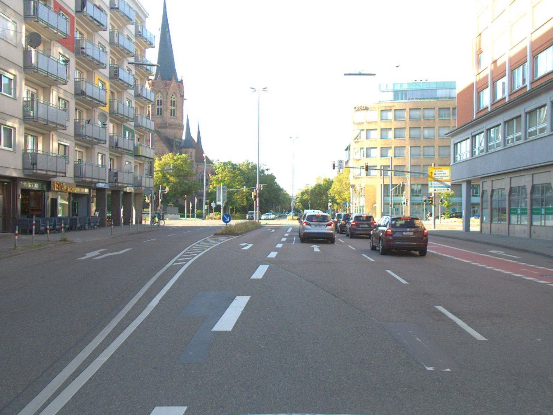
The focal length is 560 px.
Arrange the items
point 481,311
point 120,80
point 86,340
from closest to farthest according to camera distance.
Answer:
point 86,340, point 481,311, point 120,80

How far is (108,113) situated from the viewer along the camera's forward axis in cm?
4738

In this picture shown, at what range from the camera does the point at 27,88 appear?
34.3m

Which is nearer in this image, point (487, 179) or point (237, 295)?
point (237, 295)

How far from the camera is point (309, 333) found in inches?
274

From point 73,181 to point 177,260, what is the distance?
25.7 metres

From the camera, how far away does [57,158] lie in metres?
34.9

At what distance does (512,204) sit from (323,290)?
1181 inches

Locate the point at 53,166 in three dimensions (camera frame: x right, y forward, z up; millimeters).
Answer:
(-13671, 34564, 2387)

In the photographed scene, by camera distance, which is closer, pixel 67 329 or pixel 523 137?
pixel 67 329

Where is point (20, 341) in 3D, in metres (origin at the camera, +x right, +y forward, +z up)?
(-3.07, 6.78, -1.53)

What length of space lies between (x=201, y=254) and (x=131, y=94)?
3849cm

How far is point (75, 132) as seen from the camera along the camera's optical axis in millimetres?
40174

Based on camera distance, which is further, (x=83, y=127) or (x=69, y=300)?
(x=83, y=127)

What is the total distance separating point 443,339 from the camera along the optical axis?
22.4ft

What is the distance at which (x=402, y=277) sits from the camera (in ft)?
43.6

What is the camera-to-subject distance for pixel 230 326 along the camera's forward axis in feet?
24.0

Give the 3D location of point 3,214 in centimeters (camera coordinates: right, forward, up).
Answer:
(-1544, 3191, -36)

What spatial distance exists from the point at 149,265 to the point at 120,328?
860 centimetres

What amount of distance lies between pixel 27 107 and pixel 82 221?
975 cm

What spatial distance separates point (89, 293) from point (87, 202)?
35.1 m

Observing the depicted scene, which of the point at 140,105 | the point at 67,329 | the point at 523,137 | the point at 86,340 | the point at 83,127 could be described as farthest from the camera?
the point at 140,105

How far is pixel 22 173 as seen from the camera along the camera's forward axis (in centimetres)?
3255
